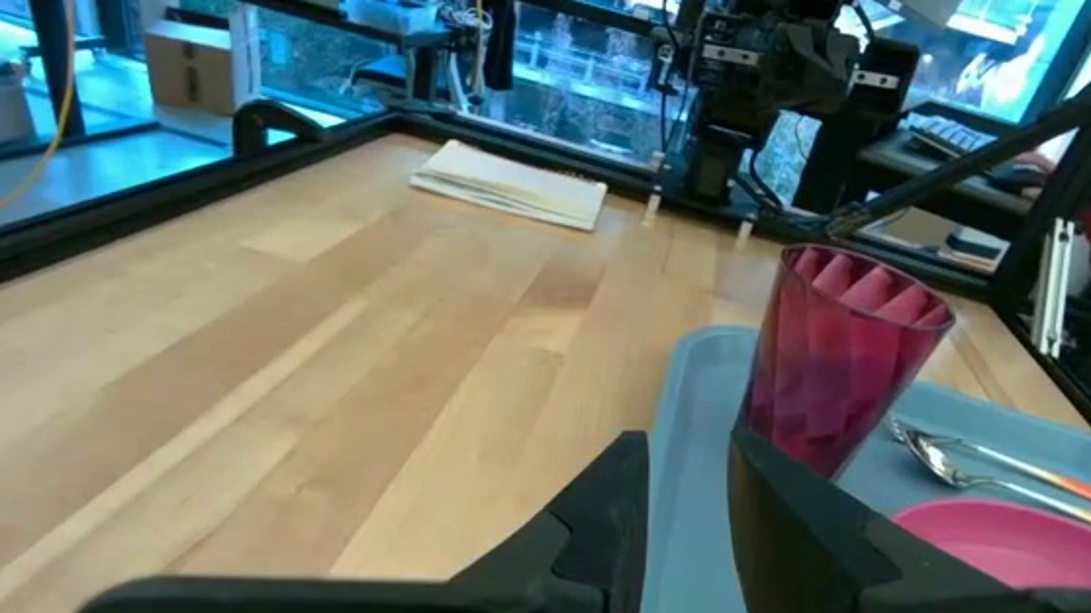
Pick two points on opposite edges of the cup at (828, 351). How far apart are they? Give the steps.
Physical size ≈ 7.6 cm
Edge pixels: (769, 310), (894, 397)
Size in the image = √((894 - 769)² + (397 - 310)²) = 152 px
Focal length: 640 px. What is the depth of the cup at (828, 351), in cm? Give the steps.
Depth = focal length × physical size / size in the image = 640 × 7.6 / 152 = 32.0 cm
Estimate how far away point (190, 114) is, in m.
3.15
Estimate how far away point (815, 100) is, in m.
0.51
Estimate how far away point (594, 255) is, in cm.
57.3
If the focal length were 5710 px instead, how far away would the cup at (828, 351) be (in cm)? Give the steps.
Depth = focal length × physical size / size in the image = 5710 × 7.6 / 152 = 285.5 cm
